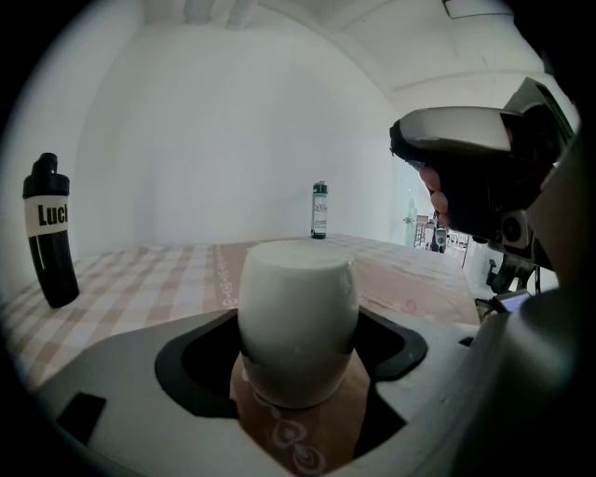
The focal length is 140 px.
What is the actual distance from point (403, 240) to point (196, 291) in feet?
6.630

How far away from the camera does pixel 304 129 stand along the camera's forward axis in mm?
562

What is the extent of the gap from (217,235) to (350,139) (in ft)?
2.982

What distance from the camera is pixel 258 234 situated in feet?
1.777

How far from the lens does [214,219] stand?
1.453 ft

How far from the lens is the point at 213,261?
0.979 ft

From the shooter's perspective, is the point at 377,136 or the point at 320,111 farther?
the point at 377,136

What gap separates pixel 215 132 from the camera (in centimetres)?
37.8

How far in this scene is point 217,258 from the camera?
1.038ft

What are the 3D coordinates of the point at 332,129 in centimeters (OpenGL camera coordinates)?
(19.5, 60.8, -65.0)

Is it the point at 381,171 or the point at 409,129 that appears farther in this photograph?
the point at 381,171

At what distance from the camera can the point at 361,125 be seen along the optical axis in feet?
2.555

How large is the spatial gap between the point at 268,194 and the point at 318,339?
537 mm

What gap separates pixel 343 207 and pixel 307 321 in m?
0.798

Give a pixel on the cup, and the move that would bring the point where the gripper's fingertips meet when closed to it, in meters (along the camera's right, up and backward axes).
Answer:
(298, 317), offset (-0.008, 0.013, 0.044)

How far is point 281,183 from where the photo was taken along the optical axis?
0.555 metres

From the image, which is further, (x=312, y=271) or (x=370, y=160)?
(x=370, y=160)

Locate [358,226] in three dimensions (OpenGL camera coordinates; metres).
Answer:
(0.417, 0.078, -0.907)
